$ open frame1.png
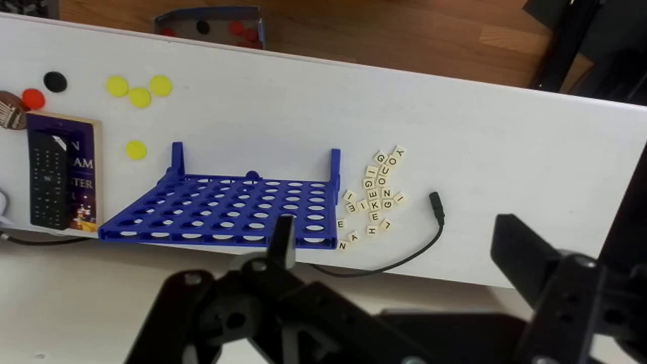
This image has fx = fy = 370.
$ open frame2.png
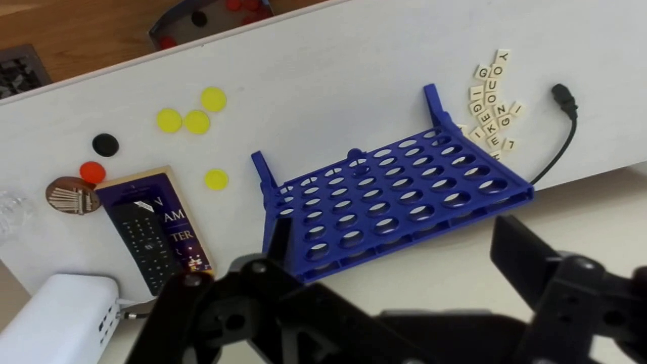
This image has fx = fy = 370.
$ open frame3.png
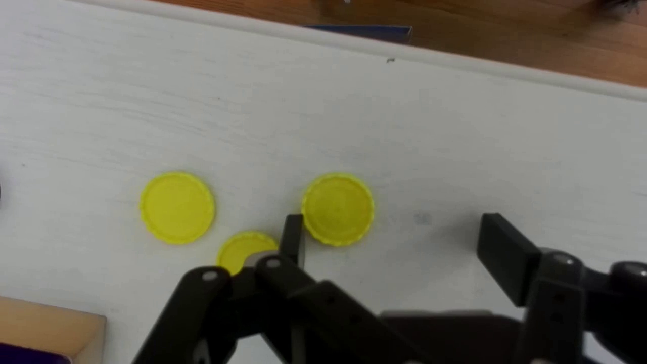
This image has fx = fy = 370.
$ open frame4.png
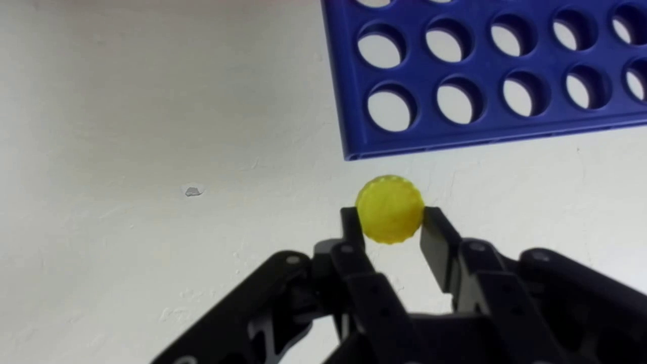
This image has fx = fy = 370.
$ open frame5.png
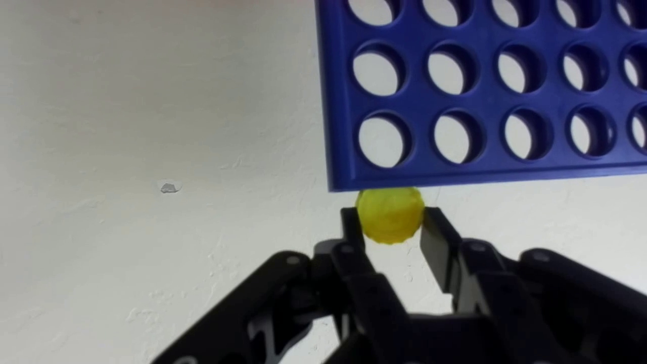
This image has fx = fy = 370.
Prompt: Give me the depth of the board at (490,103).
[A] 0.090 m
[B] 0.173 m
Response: [B] 0.173 m

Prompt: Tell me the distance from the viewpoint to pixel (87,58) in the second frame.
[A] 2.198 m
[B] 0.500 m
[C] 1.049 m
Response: [C] 1.049 m

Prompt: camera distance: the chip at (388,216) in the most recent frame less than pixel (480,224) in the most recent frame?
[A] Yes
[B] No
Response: [A] Yes

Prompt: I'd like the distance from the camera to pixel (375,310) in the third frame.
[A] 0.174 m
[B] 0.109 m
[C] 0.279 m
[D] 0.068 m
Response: [A] 0.174 m

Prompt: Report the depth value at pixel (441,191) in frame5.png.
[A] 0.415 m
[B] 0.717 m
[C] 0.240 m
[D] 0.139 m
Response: [A] 0.415 m

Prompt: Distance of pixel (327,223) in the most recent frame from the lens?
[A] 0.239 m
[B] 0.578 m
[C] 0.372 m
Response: [C] 0.372 m

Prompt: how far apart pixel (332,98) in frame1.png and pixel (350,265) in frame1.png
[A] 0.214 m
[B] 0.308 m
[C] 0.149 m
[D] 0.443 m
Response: [B] 0.308 m

